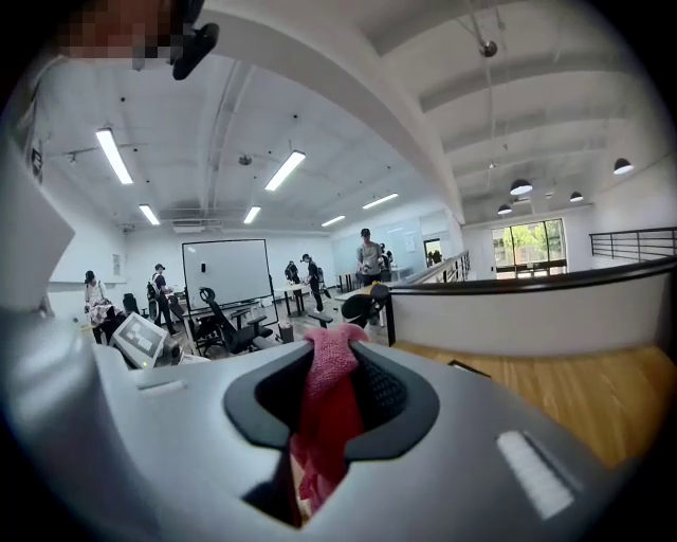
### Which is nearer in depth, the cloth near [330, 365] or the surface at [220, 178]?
cloth near [330, 365]

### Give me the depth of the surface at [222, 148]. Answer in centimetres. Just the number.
200

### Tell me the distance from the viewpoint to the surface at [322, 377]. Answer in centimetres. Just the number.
8

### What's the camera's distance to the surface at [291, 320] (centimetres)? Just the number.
365

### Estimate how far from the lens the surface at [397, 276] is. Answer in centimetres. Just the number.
446

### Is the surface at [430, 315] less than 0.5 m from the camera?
no

